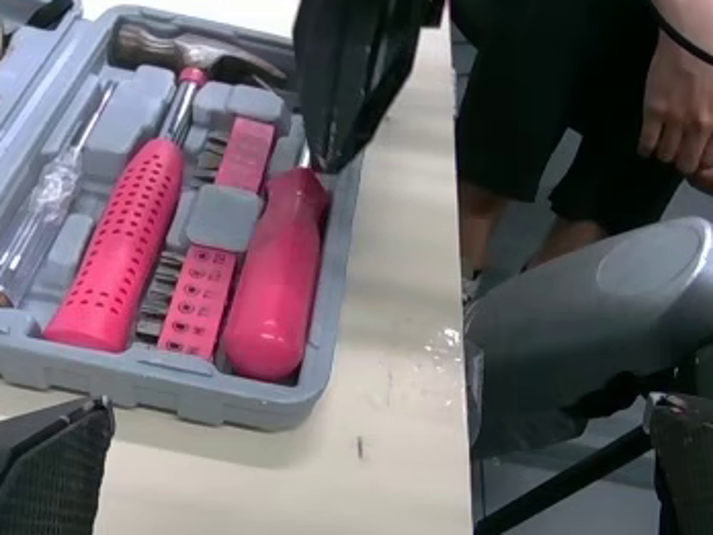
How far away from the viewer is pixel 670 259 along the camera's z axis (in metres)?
0.42

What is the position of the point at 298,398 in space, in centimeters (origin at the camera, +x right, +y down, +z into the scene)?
(-1.7, 3.7, 21.9)

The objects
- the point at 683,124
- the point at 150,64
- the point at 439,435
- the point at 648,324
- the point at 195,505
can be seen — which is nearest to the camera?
the point at 195,505

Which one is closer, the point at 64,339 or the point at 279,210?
the point at 64,339

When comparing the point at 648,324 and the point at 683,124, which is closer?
the point at 648,324

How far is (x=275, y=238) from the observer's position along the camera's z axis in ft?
0.87

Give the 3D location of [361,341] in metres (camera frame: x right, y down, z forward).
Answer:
(0.001, 0.025, 0.268)

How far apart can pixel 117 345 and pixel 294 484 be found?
6.4cm

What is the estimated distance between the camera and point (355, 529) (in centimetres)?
21.4

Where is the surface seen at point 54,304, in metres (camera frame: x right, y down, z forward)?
(-0.091, 0.011, 0.238)

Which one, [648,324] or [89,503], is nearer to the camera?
[89,503]

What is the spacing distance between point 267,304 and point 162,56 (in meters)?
0.16

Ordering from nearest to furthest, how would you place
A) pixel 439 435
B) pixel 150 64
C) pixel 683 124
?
pixel 439 435, pixel 150 64, pixel 683 124

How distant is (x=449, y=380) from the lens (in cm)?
26.4

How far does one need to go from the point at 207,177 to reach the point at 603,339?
23.7 centimetres

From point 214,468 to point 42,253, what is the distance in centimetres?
9.0

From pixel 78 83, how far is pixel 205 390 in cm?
15.7

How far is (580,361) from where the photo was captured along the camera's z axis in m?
0.44

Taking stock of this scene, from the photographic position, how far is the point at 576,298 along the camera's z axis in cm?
44.3

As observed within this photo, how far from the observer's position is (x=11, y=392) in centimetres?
22.3

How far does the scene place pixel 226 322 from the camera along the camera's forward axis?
240mm

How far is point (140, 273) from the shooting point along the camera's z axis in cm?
24.9

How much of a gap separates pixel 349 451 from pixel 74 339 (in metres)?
0.09
